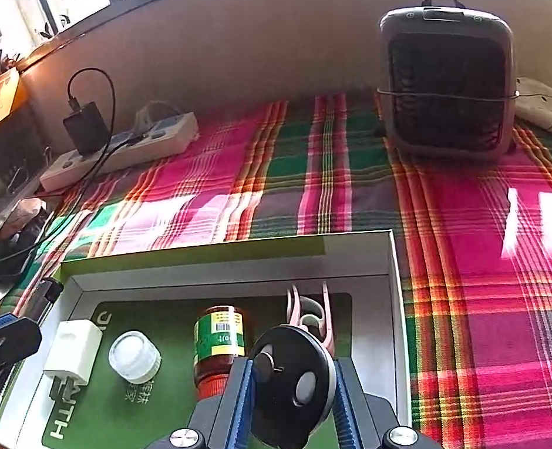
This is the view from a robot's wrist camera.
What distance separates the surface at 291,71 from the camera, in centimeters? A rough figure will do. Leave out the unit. 47
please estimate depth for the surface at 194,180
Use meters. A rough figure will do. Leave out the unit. 0.36
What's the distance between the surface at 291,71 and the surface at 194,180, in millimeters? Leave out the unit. 220
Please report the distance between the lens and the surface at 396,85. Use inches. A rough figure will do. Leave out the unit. 11
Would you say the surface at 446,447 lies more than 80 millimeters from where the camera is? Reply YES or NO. YES
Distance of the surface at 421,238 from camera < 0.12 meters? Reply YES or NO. NO
